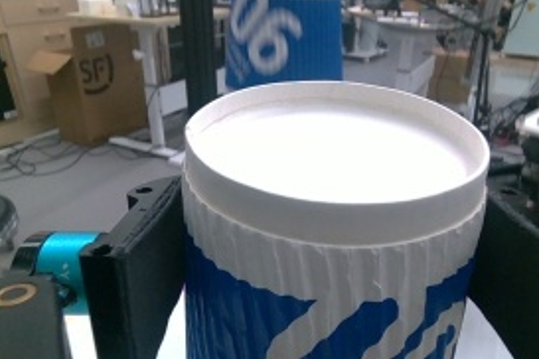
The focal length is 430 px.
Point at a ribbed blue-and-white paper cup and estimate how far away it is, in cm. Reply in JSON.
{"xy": [336, 166], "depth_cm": 7.9}
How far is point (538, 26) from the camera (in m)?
4.851
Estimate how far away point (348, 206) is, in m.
0.066
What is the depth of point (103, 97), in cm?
245.8
